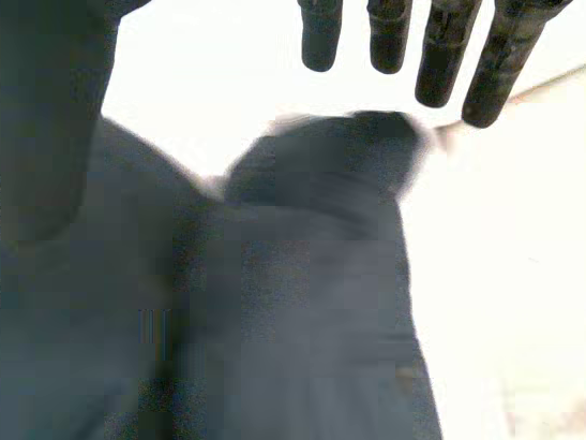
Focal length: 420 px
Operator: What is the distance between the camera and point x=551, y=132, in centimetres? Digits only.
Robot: 76.7
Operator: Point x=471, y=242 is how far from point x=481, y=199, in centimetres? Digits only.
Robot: 9.0
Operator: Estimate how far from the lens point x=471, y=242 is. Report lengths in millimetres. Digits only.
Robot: 775
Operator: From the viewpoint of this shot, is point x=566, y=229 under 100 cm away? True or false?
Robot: true
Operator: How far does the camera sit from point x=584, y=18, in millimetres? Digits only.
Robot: 702
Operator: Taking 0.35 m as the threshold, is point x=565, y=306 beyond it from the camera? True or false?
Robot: true
